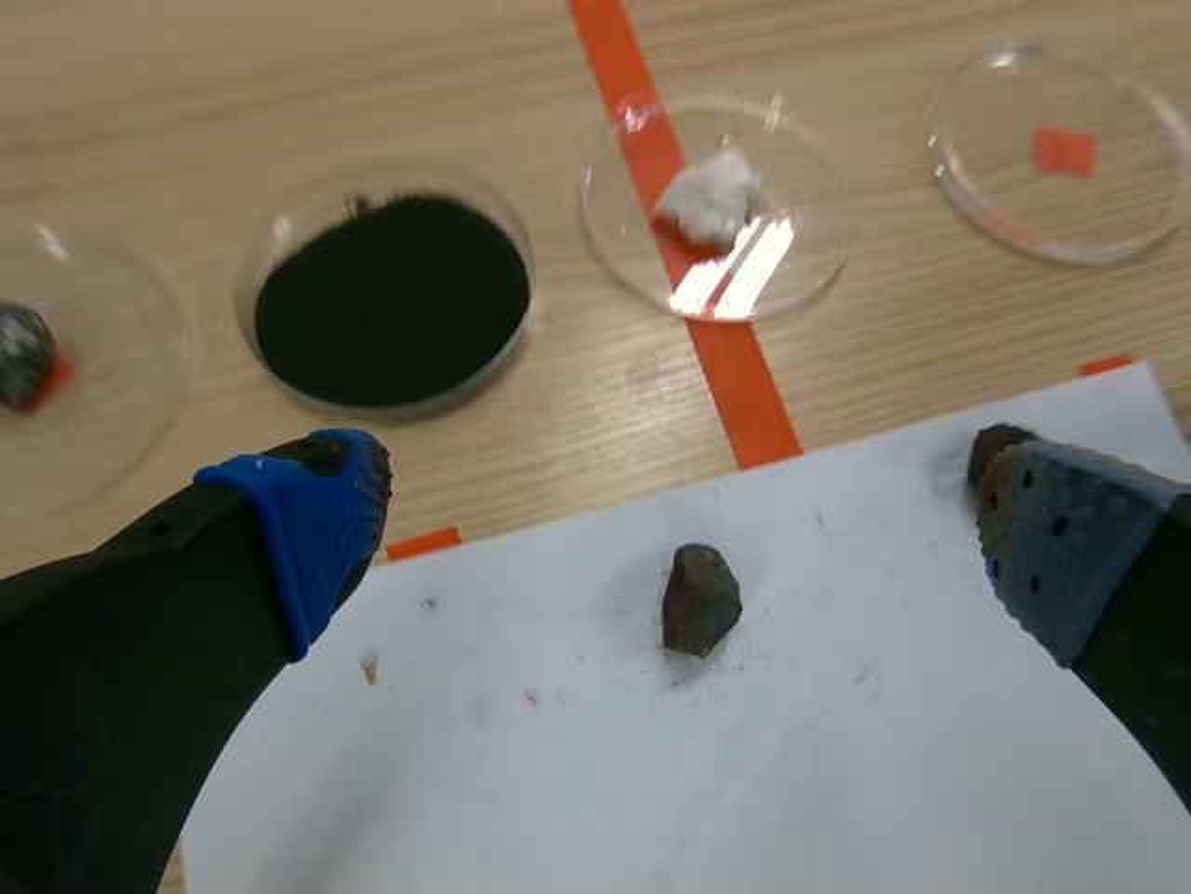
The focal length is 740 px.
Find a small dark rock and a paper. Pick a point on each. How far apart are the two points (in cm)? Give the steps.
Small dark rock: at (702, 600), depth: about 17.9 cm
Paper: at (615, 764), depth: about 18.5 cm
Gap across the image: about 4.8 cm
Depth gap = 18.5 - 17.9 = 0.6 cm
Straight-line distance = sqrt(gap across the image^2 + depth gap^2) = sqrt(4.8^2 + 0.6^2) = 4.8 cm
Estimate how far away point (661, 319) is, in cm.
23.2
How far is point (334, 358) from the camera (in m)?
0.217
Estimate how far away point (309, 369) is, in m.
0.216
